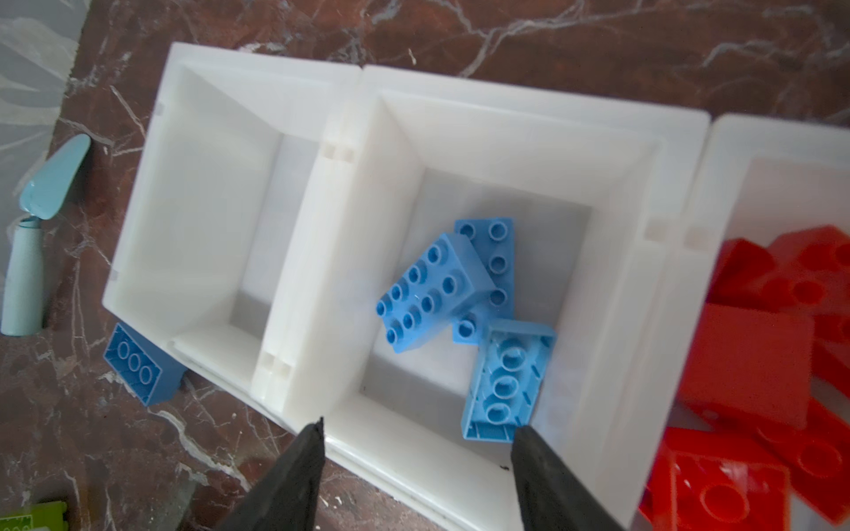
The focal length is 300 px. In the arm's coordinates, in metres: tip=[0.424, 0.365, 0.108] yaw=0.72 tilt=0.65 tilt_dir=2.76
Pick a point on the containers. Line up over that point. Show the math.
Containers: at (506, 105)
Spot straight below the gripper: (459, 373)
Offset right in the picture ≈ 0.033 m
Offset up in the picture ≈ 0.104 m
Picture right, in the arm's axes = (cos(yaw), sin(yaw)) = (cos(0.72), sin(0.72)) = (0.752, 0.659)
Picture up, in the arm's axes = (-sin(yaw), cos(yaw)) = (-0.659, 0.752)
Move = offset right × picture right + offset up × picture up = 0.033 × (0.752, 0.659) + 0.104 × (-0.659, 0.752) = (-0.044, 0.100) m
Goal = tip + move = (0.424, 0.365) + (-0.044, 0.100) = (0.380, 0.465) m
Length of the move = √((-0.044)² + 0.100²) = 0.109 m
Already lined up (within 0.02 m)? 0.109 ≥ 0.02, so no
